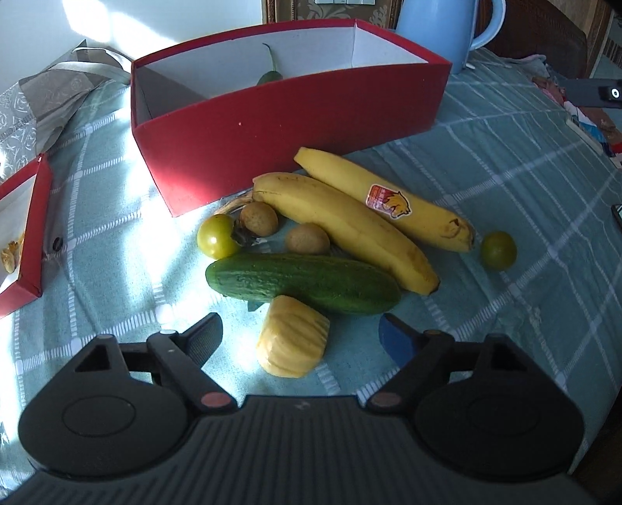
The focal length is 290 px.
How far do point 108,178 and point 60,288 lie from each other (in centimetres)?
13.2

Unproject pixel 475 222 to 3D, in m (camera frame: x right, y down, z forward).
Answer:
(0.166, -0.023, 0.240)

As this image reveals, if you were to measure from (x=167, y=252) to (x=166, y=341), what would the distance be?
0.143 metres

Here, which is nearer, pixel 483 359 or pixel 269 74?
pixel 483 359

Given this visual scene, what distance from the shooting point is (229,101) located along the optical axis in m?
0.173

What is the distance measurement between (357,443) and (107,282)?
23.0 cm

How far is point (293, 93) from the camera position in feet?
0.626

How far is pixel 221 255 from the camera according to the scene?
0.195m

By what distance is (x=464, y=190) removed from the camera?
26.1 cm

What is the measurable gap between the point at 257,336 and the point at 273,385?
0.035 m

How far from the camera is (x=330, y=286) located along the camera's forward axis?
17.4cm

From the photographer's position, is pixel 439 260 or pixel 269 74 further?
pixel 269 74

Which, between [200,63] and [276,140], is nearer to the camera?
[276,140]

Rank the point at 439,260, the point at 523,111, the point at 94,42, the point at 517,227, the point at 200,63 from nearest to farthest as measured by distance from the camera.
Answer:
the point at 439,260
the point at 517,227
the point at 200,63
the point at 523,111
the point at 94,42

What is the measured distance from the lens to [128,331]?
0.179m

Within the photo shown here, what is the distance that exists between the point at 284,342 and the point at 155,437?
0.112m

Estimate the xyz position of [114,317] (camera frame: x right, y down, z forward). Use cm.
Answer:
(-14.4, 5.5, 18.5)

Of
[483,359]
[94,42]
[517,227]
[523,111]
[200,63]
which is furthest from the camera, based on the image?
[94,42]

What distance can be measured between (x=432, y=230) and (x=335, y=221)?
0.071 meters

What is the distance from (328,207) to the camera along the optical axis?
0.207m

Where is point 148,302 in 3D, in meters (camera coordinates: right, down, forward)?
(-0.114, 0.042, 0.192)

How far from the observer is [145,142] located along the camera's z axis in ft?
0.539

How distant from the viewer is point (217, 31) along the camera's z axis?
0.556 m
